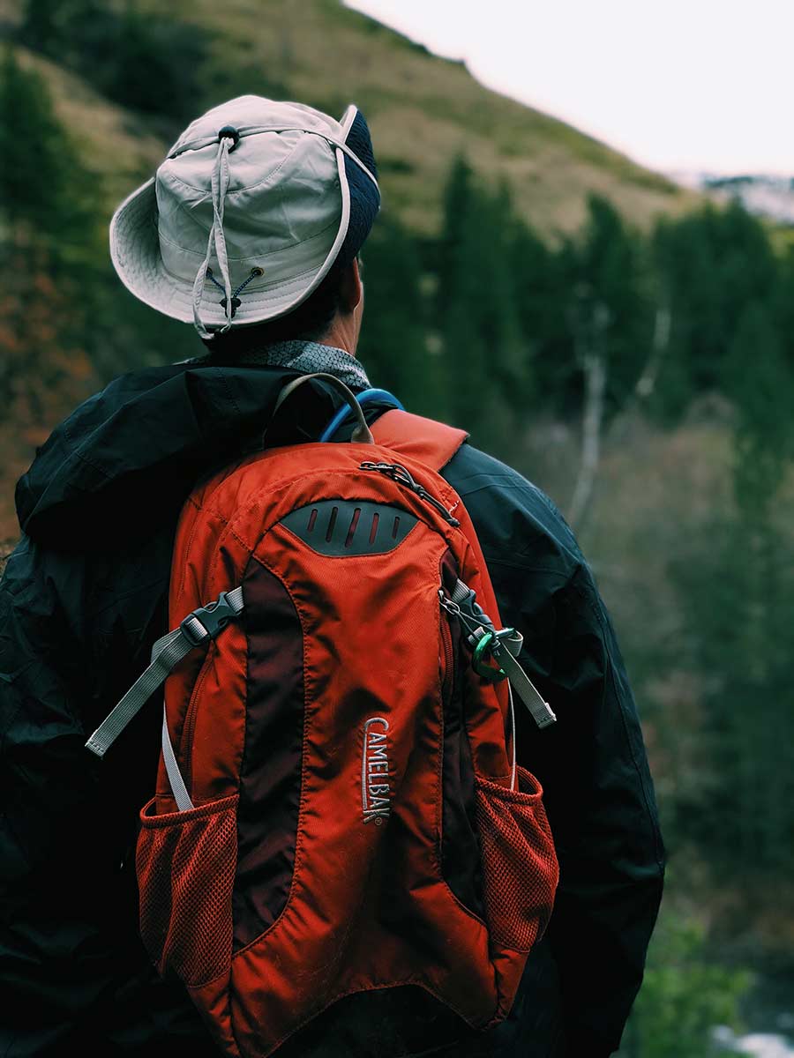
the white bucket hat breadth ... 0.25 metres.
the blue hydration tube - width ... 0.01 metres.
camera range to the white bucket hat ... 1.49 metres.
